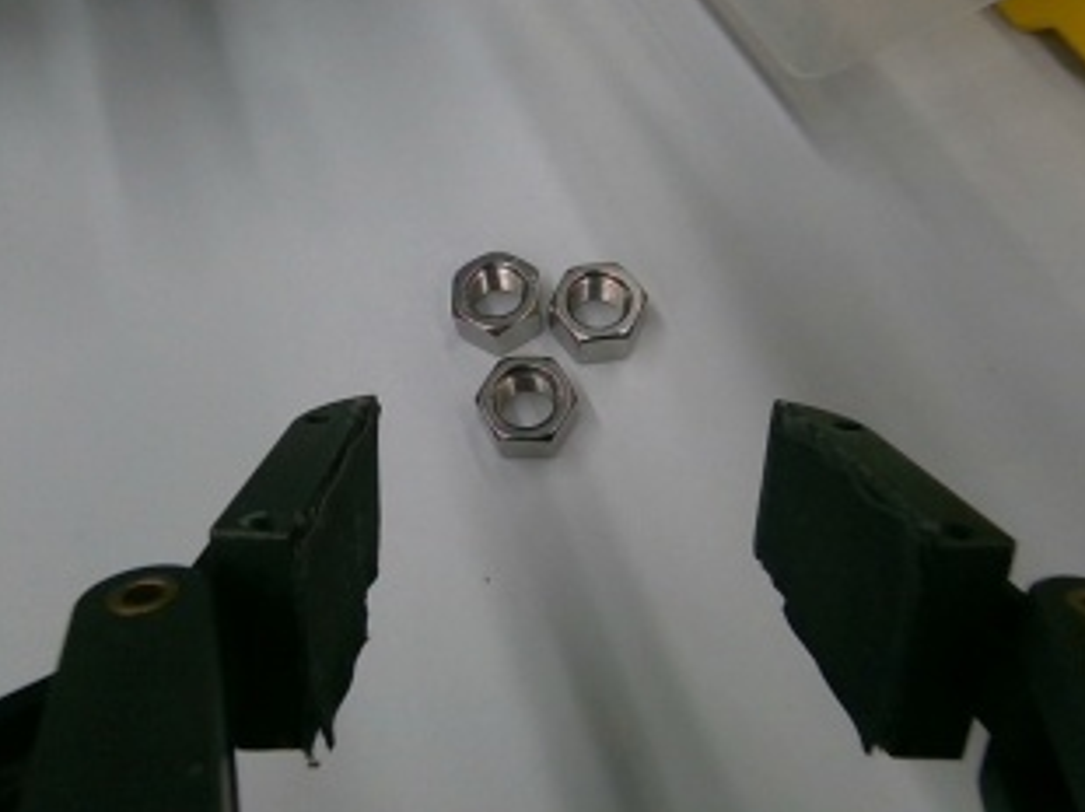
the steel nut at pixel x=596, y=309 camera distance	0.195 metres
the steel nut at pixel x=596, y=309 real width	0.022 metres
